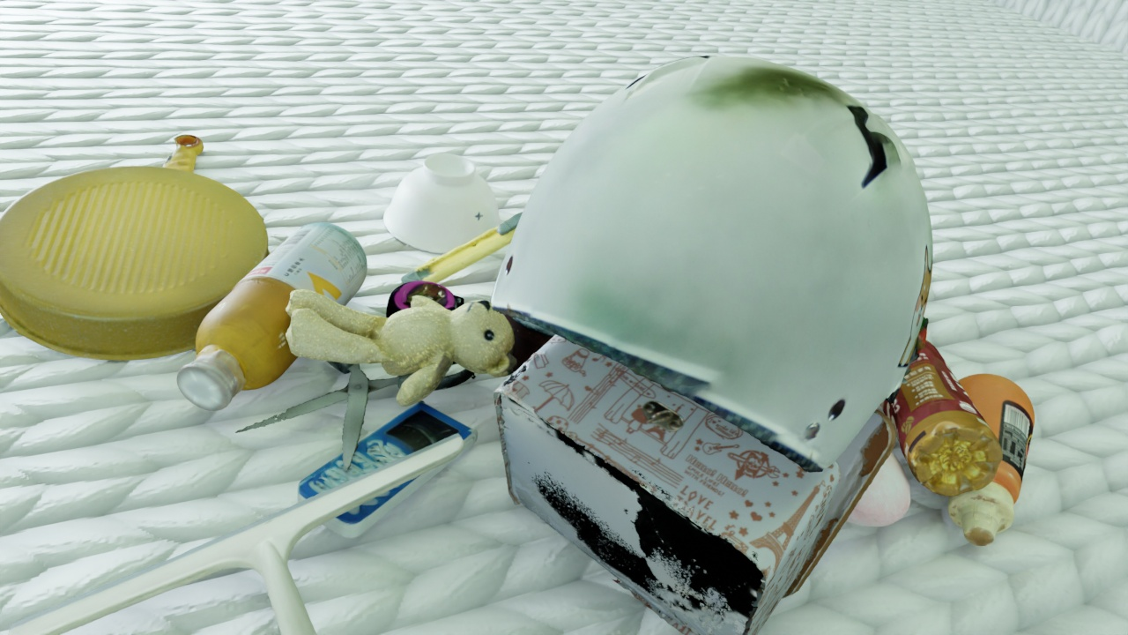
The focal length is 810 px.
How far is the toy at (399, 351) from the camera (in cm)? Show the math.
Edges: (286, 341), (511, 354)
Physical span ≈ 15.4 cm
Span in pixels = sqrt((511 - 286)^2 + (354 - 341)^2) = 225 px
Depth = focal length * physical span / span in pixels = 810 * 15.4 / 225 = 55.4 cm
